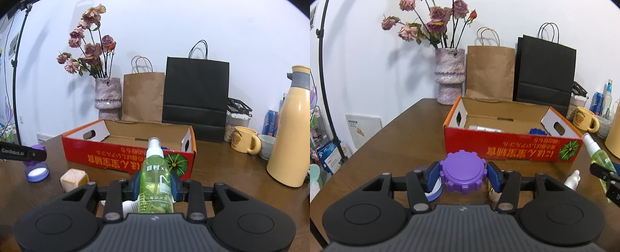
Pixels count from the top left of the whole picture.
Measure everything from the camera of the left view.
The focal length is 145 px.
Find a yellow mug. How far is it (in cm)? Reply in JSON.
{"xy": [245, 141], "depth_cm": 43.6}
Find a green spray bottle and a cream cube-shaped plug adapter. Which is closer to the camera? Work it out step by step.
Green spray bottle: at (156, 180), depth ≈ 11.7 cm
Cream cube-shaped plug adapter: at (74, 179), depth ≈ 21.8 cm
Depths: 11.7 < 21.8
Closer: green spray bottle
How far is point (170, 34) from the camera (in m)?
0.55
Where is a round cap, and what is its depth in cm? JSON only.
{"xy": [37, 172], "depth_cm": 25.4}
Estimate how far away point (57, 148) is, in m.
0.41
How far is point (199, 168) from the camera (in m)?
0.35
